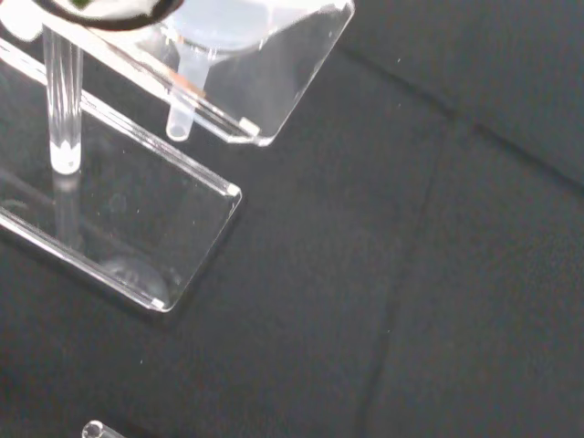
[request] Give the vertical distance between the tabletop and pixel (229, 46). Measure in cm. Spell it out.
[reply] eighteen centimetres
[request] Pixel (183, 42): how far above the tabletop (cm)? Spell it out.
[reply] eighteen centimetres
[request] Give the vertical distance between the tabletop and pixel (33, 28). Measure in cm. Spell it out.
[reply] fifteen centimetres
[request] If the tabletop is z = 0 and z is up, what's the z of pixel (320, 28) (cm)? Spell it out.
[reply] eighteen centimetres
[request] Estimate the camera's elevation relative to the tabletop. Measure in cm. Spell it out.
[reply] thirty-three centimetres
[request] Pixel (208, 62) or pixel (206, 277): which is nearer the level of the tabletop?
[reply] pixel (206, 277)
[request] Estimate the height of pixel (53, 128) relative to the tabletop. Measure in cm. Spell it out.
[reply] five centimetres
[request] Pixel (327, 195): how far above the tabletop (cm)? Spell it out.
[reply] zero centimetres
